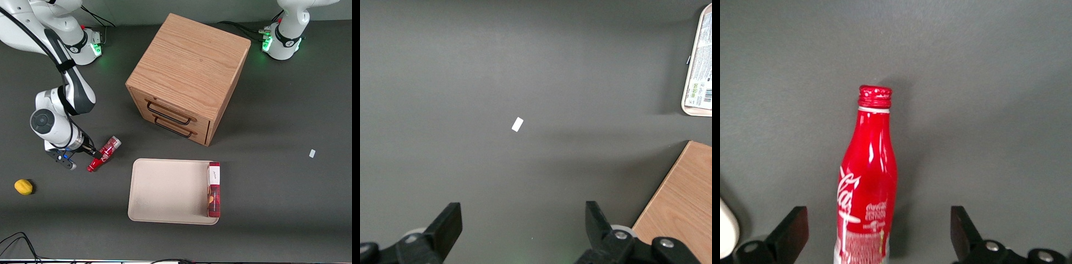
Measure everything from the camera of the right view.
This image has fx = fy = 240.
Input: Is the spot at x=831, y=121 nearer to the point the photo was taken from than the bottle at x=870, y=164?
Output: No
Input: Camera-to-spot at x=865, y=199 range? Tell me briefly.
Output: Looks like 18.3 centimeters.
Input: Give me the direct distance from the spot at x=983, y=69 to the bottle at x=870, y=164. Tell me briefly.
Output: It's about 13.8 centimeters.
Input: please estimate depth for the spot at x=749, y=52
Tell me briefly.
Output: It's roughly 21.8 centimeters from the lens.
